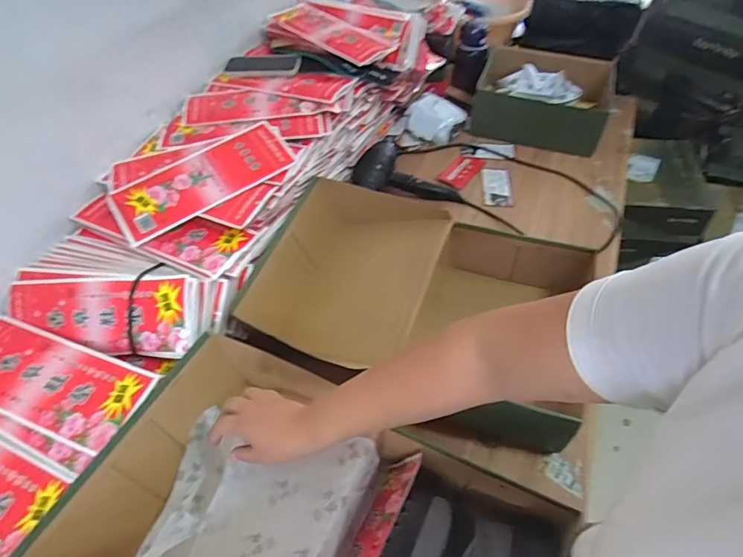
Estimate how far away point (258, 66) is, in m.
0.960
